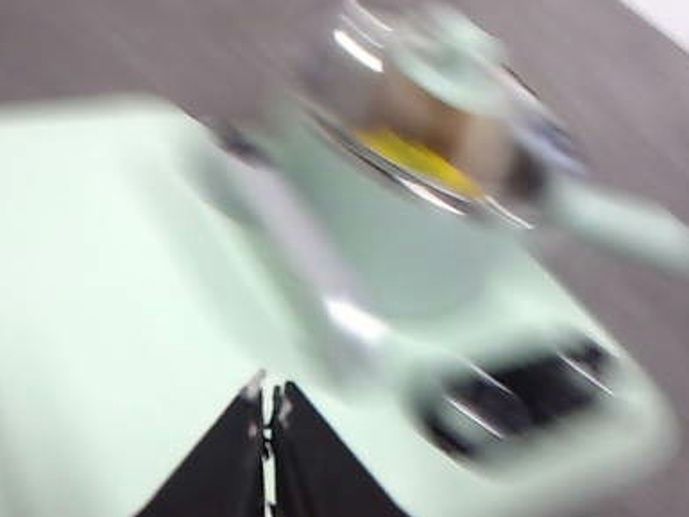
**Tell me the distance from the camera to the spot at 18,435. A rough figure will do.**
29 cm.

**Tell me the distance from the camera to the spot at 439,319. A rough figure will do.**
44 cm.

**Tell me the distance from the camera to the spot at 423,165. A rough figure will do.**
43 cm.

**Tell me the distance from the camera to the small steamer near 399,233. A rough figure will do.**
39 cm.

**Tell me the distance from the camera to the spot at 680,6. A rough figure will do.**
137 cm.

